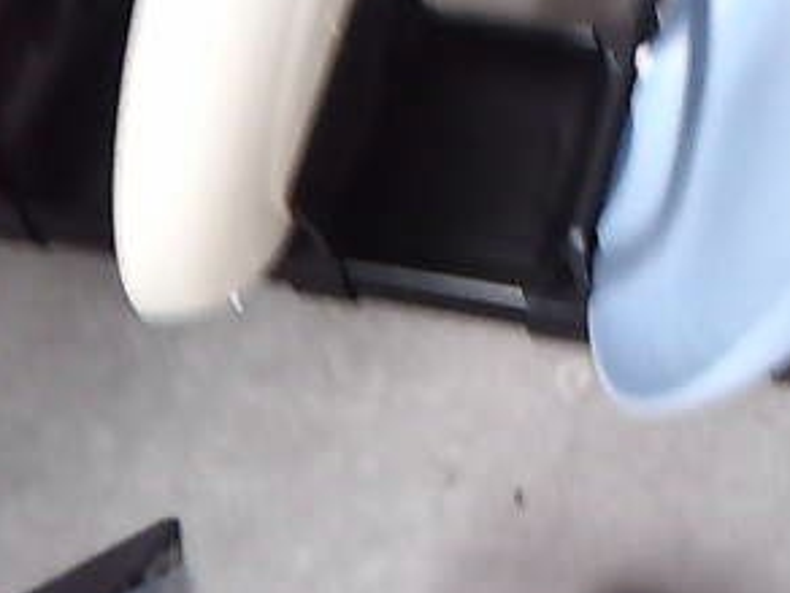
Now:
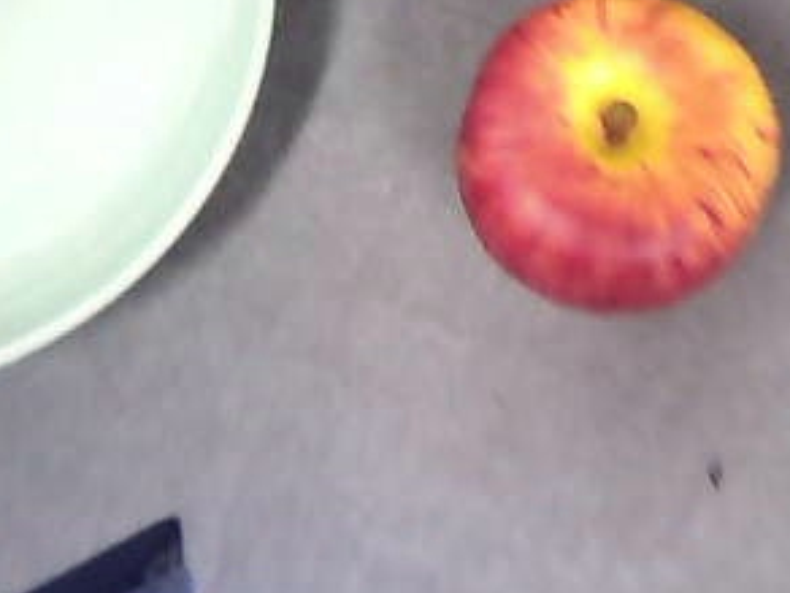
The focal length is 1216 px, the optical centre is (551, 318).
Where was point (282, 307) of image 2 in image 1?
out of view
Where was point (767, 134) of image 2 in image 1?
out of view
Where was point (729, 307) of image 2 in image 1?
out of view
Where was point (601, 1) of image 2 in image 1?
out of view
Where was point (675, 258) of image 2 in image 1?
out of view
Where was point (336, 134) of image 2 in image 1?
out of view
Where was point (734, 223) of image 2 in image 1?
out of view
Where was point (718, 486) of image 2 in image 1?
out of view
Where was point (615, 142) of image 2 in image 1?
out of view
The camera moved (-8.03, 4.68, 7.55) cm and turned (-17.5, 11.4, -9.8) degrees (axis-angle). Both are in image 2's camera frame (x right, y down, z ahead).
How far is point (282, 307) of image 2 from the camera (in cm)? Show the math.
Match in image 1: out of view, so can't triangulate
Depth: about 30.9 cm
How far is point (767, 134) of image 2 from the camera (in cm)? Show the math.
Match in image 1: out of view, so can't triangulate
Depth: about 25.5 cm
